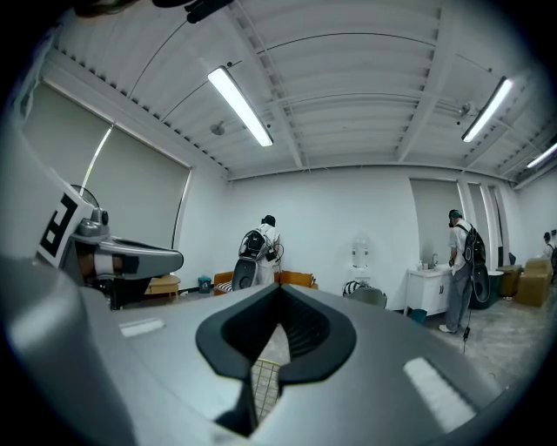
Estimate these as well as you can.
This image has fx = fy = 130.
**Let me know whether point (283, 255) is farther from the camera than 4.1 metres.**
No

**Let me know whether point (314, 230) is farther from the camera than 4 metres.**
No

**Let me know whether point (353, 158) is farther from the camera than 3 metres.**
No

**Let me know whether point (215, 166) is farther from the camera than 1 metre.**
Yes

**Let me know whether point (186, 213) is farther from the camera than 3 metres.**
No

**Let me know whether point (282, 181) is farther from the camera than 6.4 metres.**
No

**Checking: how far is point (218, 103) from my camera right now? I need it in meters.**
1.34

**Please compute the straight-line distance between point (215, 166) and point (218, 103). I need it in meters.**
1.65

